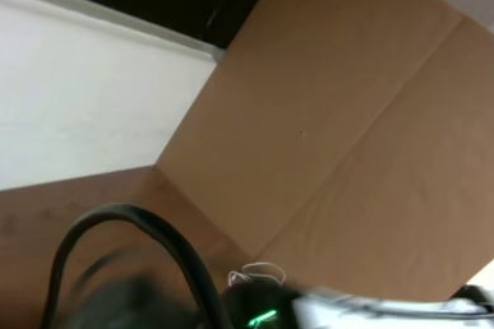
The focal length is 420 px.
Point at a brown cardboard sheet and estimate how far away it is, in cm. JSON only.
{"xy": [342, 32], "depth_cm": 94.3}
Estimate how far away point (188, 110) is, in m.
1.162
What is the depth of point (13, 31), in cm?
57.4
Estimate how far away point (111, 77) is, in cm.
81.2
